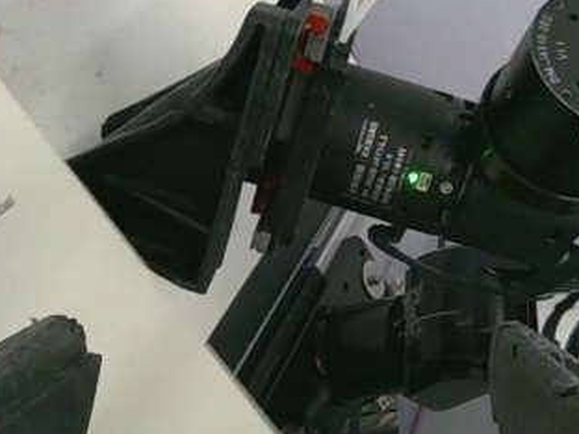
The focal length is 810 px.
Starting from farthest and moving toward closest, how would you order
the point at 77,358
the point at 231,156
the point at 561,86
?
the point at 231,156 → the point at 561,86 → the point at 77,358

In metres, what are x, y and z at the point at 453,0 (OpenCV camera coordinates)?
(0.140, -0.182, 0.682)

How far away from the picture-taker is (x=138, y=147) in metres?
0.28

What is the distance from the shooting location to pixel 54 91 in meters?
0.41

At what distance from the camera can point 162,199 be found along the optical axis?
292 millimetres

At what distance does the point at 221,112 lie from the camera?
10.59 inches

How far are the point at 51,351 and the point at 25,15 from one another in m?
0.32

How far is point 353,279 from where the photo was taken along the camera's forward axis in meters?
0.58

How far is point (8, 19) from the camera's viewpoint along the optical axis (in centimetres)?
39.8

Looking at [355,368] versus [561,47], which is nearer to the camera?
[561,47]

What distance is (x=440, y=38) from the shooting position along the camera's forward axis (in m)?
0.70

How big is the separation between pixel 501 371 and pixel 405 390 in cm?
34.4

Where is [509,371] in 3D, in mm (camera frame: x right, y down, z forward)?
(37, 26, 133)

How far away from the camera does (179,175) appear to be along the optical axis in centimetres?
28.5

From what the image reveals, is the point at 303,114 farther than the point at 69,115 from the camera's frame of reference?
No

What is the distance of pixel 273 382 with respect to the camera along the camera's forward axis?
0.49 m

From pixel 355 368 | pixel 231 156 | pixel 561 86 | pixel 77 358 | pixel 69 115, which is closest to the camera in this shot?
pixel 77 358

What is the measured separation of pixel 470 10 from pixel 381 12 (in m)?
0.08

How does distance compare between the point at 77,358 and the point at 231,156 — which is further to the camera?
the point at 231,156

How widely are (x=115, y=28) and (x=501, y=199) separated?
259mm

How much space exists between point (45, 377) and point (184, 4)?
0.42m

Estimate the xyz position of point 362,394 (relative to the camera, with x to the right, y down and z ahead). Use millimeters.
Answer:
(48, 116, 519)

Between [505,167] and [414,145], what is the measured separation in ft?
0.12
